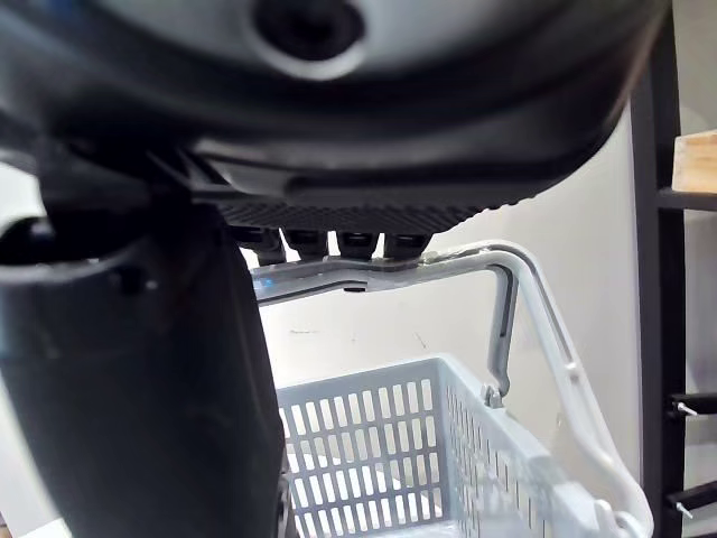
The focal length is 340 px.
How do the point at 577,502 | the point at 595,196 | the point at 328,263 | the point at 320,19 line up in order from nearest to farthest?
the point at 320,19
the point at 328,263
the point at 577,502
the point at 595,196

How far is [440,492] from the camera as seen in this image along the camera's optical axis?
1.148 feet

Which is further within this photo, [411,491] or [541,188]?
[411,491]

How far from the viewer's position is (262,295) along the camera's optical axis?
11.9 centimetres

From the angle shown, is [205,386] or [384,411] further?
[384,411]

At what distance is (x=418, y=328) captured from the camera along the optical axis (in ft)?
1.948

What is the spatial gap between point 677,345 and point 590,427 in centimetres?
58.0

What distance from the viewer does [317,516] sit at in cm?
34.8

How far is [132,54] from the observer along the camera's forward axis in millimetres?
40

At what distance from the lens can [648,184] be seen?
47.5 cm

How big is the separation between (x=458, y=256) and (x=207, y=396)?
0.103m

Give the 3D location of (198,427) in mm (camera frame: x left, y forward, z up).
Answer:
(31, 64, -29)

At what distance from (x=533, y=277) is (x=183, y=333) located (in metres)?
0.121

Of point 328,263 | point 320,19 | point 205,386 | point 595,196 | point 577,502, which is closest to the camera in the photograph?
point 320,19

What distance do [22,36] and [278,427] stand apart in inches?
3.44

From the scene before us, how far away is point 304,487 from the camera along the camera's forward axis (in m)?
0.349

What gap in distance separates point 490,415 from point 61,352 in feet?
0.801

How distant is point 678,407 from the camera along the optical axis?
534 mm

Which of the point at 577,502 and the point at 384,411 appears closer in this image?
the point at 577,502

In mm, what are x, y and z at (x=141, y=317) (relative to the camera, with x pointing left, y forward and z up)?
(35, 53, -7)

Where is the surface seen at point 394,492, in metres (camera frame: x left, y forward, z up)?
(-0.033, 0.352, -0.228)

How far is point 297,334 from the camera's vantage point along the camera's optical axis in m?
0.610

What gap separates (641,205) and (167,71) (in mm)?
615
